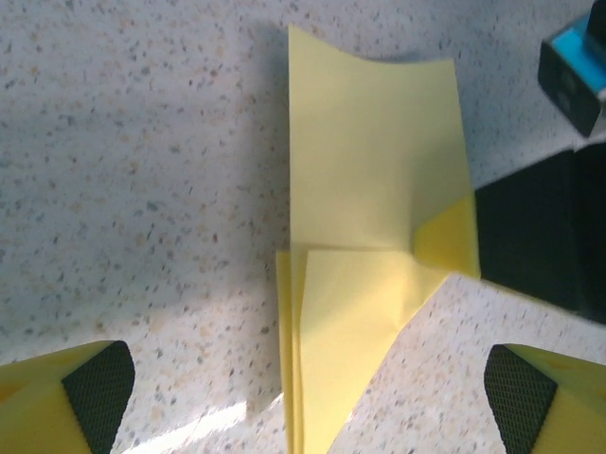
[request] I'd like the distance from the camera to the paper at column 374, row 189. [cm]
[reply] Approx. 18.4 centimeters.
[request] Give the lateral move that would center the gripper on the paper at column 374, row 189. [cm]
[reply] 3.2 centimeters right.
